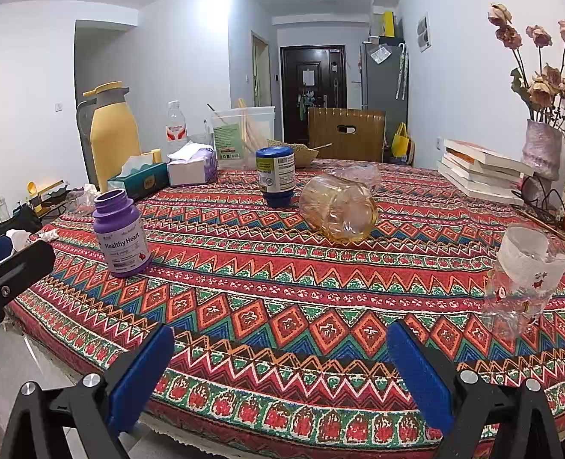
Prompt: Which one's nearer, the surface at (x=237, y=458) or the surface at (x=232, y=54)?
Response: the surface at (x=237, y=458)

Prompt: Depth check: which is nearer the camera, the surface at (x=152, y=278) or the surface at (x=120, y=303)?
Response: the surface at (x=120, y=303)

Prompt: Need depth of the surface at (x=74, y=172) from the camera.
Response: 212.6 cm

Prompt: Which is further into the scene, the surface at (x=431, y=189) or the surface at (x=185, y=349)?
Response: the surface at (x=431, y=189)

